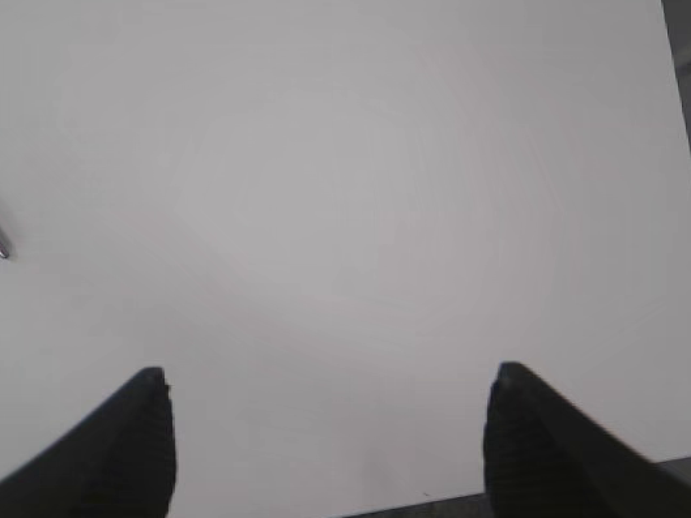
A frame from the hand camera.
Question: Next: the point at column 461, row 449 or the point at column 508, row 418, which is closer to the camera?
Answer: the point at column 508, row 418

Question: Report the depth value at the point at column 221, row 222. A rough figure will do.
Answer: approx. 31cm

Question: For this image, determine the depth of the point at column 315, row 492. A rough figure will do.
Answer: approx. 31cm

Question: Figure out whether the point at column 542, row 295 or the point at column 85, row 195 is nearer the camera.
Answer: the point at column 85, row 195

Question: distance camera the point at column 60, row 355
A rough figure will do.
Answer: approx. 29cm

Question: Please determine how far apart the point at column 85, row 195 and the point at column 315, row 492 are. A rough figure will do.
Answer: approx. 18cm

Question: how far between the point at column 221, row 222 and the point at column 60, row 355
A rough figure will do.
Answer: approx. 9cm

